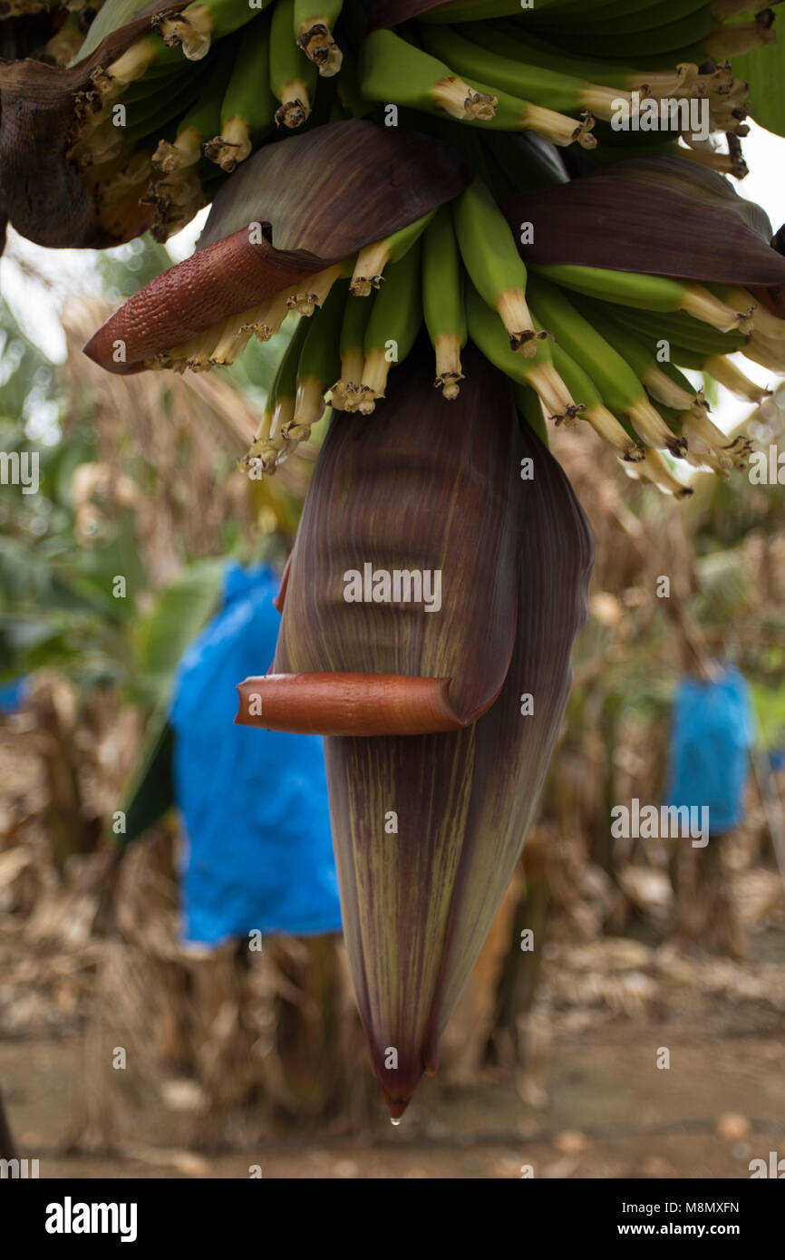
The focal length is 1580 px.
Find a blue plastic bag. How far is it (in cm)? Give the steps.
Pixel: (246, 785)
Edge pixels: (227, 569), (265, 933)
Size in pixels = √((265 − 227)² + (933 − 569)²) = 366 px
Physical size ≈ 92.0 cm
Distance from the camera = focal length × physical size ÷ size in pixels = 1580 × 92.0 ÷ 366 = 397.2 cm
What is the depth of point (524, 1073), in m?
5.600
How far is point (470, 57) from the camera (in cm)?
180.8
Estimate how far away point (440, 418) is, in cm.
178.3
